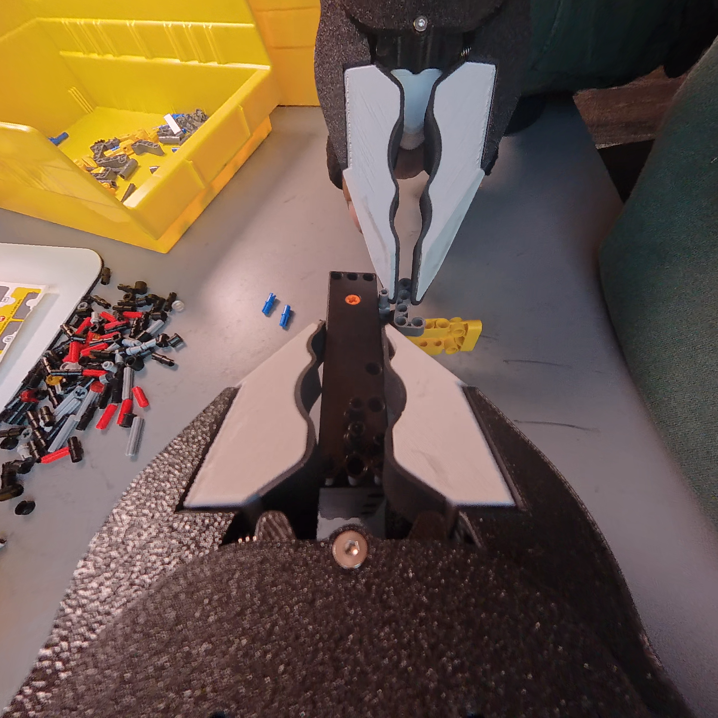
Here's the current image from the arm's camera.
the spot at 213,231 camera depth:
26.4 centimetres
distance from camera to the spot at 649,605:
12.9 centimetres
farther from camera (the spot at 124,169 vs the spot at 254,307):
The spot at 124,169
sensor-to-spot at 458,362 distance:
18.7 centimetres
